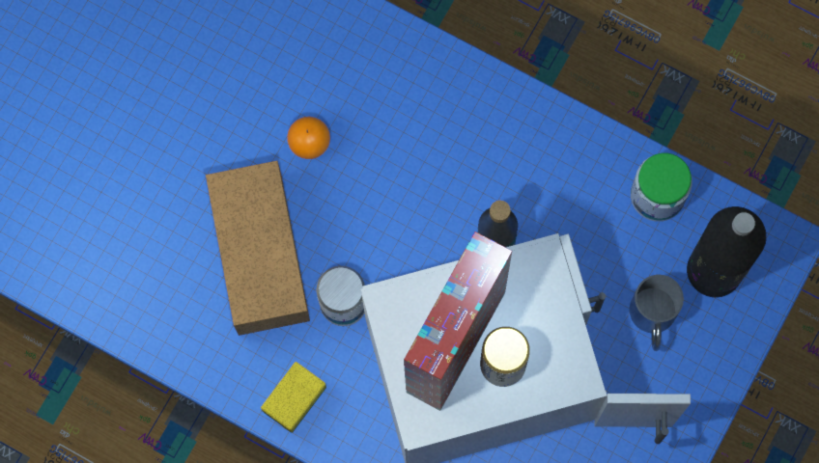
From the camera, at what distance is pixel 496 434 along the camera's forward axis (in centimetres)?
299.8

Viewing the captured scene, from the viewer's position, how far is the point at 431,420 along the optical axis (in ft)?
9.548

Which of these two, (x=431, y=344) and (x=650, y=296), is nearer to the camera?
(x=431, y=344)

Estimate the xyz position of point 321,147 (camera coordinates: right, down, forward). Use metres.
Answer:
(-0.138, -0.132, 3.207)

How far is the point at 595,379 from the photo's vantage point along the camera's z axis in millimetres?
2921

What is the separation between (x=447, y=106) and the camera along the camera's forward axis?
3271 millimetres

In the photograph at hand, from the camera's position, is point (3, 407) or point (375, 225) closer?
point (375, 225)

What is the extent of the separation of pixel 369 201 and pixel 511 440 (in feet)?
1.455

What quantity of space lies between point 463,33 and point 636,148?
81.9 cm

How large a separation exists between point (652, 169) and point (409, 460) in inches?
22.91

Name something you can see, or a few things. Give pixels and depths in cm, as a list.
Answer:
- mug [656,306]: 318.7 cm

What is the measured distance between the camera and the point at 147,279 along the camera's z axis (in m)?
3.210

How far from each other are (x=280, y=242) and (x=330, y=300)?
0.417ft

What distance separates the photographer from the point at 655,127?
393.8 cm

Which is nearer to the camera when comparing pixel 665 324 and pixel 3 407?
pixel 665 324

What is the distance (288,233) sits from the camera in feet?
10.297

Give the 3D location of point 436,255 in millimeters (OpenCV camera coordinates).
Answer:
(42, 37, 3214)

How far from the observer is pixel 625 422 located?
309.3cm
